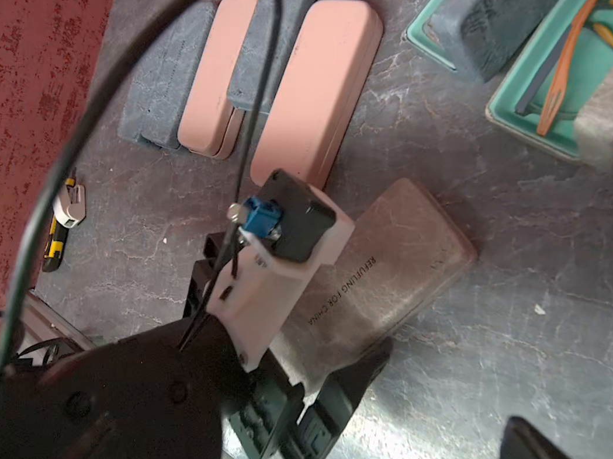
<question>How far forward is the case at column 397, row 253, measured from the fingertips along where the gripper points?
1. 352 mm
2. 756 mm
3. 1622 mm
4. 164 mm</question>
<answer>4</answer>
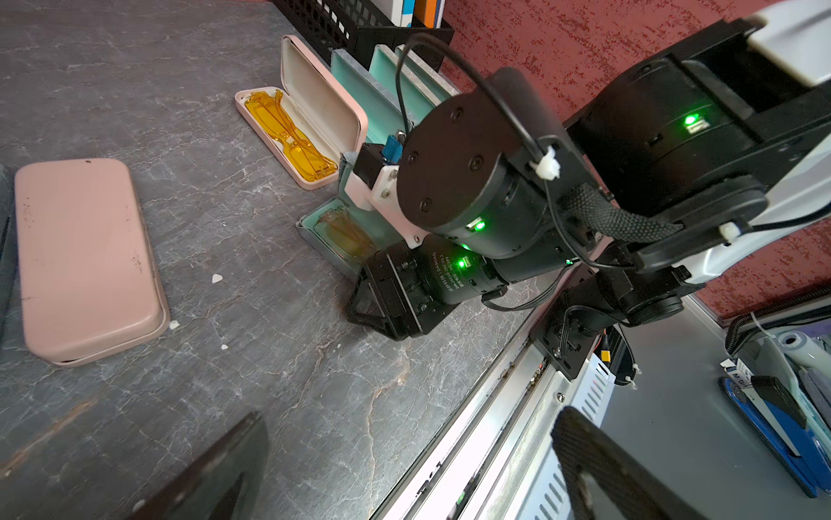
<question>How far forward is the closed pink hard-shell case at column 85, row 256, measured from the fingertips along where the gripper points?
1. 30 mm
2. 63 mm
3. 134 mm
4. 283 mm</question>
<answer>3</answer>
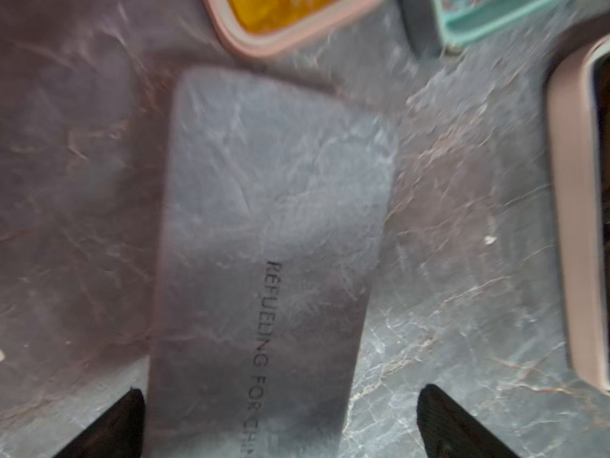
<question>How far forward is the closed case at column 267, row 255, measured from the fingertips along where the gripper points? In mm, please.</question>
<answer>10 mm.</answer>
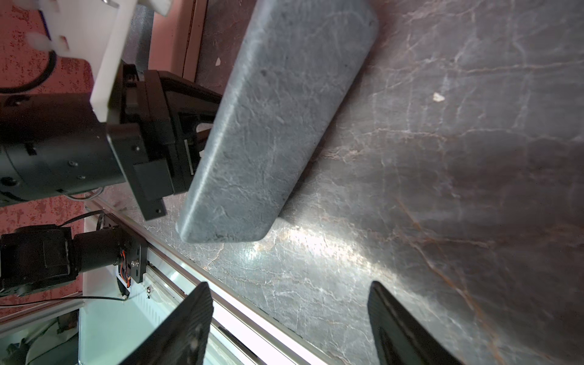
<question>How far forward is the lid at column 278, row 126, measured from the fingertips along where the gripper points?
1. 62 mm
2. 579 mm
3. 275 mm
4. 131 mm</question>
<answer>1</answer>
